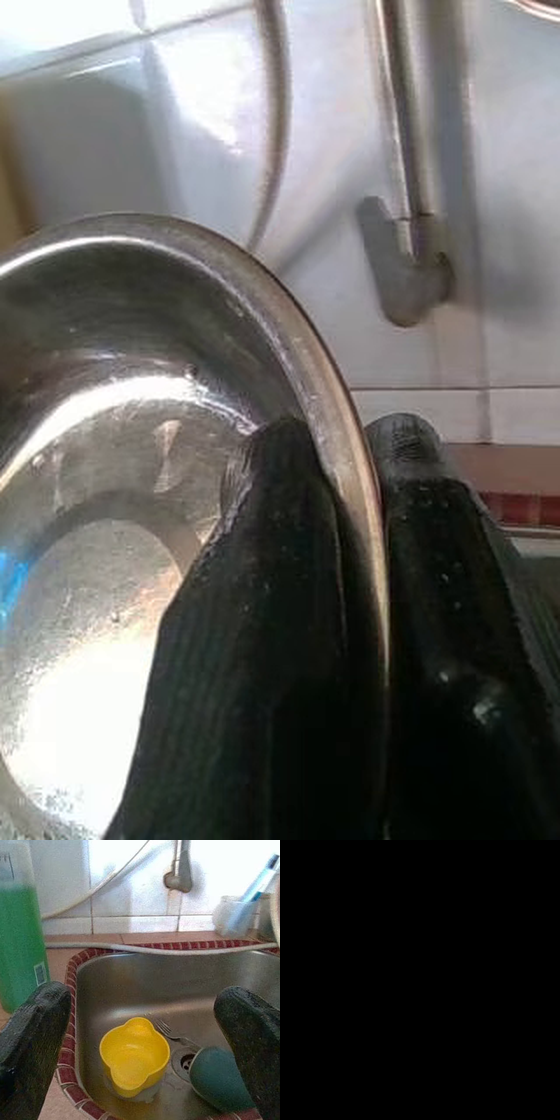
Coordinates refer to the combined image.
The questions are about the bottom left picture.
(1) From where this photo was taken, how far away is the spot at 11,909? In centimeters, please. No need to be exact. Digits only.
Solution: 20
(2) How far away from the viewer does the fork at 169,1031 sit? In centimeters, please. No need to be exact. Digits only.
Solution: 47
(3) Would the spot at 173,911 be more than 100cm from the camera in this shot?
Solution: No
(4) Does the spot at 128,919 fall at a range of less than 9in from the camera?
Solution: No
